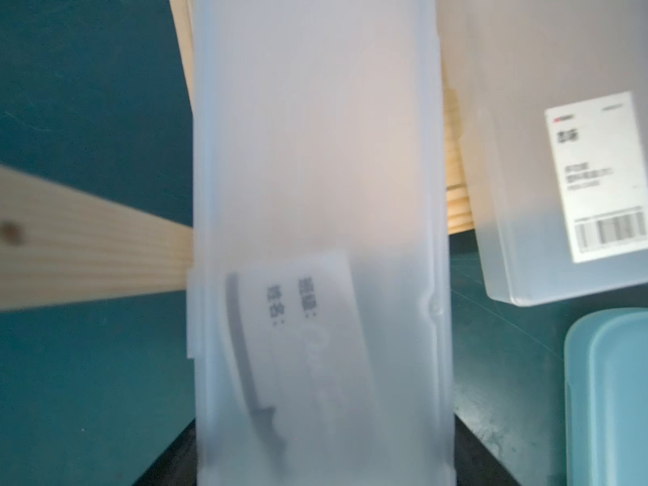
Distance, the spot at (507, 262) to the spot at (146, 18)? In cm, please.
Close to 22.2 cm.
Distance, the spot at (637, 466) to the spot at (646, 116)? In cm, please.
Close to 15.8 cm.
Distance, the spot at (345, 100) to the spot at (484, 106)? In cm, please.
Close to 5.9 cm.
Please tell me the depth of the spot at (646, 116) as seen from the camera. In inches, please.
Approximately 4.0 in.
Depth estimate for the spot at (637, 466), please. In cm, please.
Estimated at 12.7 cm.
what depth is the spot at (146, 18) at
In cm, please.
Around 16.4 cm.
